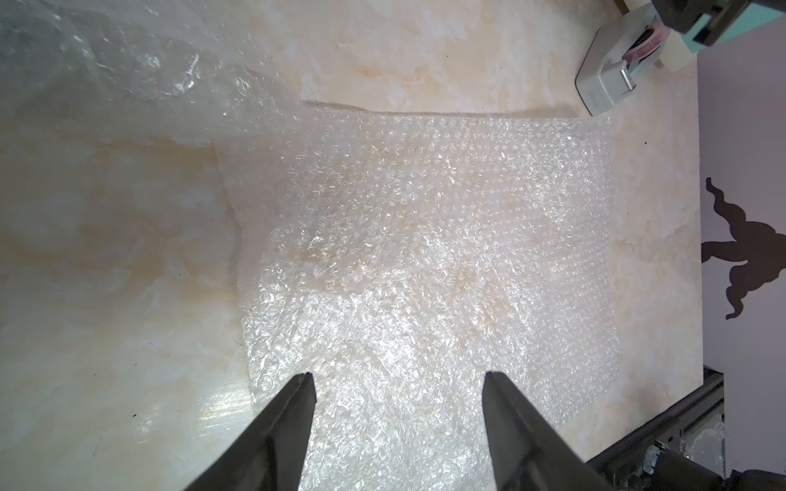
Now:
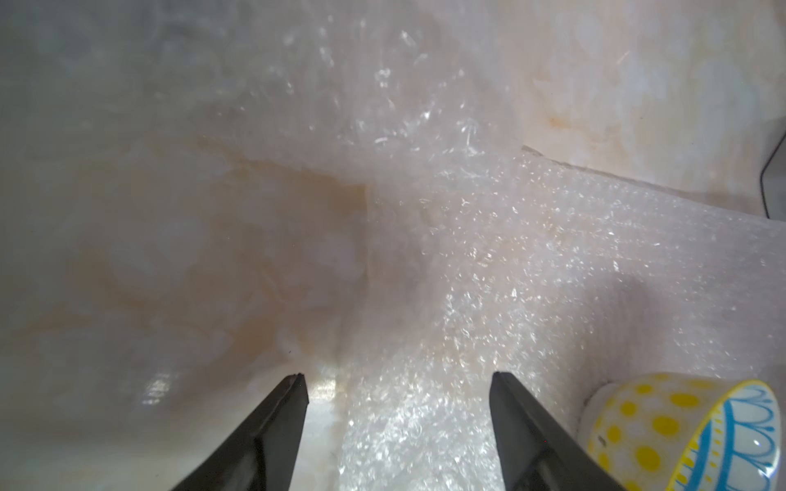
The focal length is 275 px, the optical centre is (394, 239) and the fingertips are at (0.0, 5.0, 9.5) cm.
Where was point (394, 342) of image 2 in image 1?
[268, 259]
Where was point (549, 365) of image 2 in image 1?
[411, 262]
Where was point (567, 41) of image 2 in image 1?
[361, 9]
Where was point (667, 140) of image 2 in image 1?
[474, 72]
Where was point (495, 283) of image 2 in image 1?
[346, 210]
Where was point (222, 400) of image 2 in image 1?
[132, 315]
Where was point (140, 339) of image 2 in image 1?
[51, 282]
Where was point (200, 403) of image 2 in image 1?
[115, 320]
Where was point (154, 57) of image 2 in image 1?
out of view
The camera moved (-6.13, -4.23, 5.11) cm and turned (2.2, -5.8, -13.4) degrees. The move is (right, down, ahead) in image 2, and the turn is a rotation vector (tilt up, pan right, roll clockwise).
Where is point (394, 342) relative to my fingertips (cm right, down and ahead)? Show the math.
In image 1: (268, 259)
Lens distortion: small
Without the rotation = (268, 259) rotated by (-2.2, 5.8, 13.4) degrees = (298, 243)
Shift in y = 243 - 342 = -99 px
Pixels from centre = 243 - 239 = 4 px
Depth = (focal length × move down - pixels from centre × move ahead) / shift = (275 × (-4.23) - 4 × 5.11) / (-99) = (-1163.25 - 20.44) / (-99) = -1183.69 / (-99) = 12.0 cm
Right of the camera ≈ 0.0 cm
Down from the camera ≈ 4.2 cm
From the fingertips = (right, down, depth) - fingertips = (0.0, 4.2, 12.0) - (0.0, 5.0, 9.5) = (0.0, -0.8, 2.5) cm
Between the fingers? no
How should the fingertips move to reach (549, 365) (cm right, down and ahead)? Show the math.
In image 1: (411, 262)
Lens distortion: small
Without the rotation = (411, 262) rotated by (-2.2, 5.8, 13.4) degrees = (432, 280)
Shift in x = 432 - 549 = -117 px
Pixels from centre = 432 - 394 = 38 px
Depth = (focal length × move right - pixels from centre × move ahead) / shift = (275 × (-6.13) - 38 × 5.11) / (-117) = (-1685.75 - 194.18) / (-117) = -1879.93 / (-117) = 16.1 cm
Right of the camera ≈ 9.1 cm
Down from the camera ≈ 6.9 cm
From the fingertips = (right, down, depth) - fingertips = (9.1, 6.9, 16.1) - (0.0, 5.0, 9.5) = (9.1, 1.9, 6.6) cm
Between the fingers? no
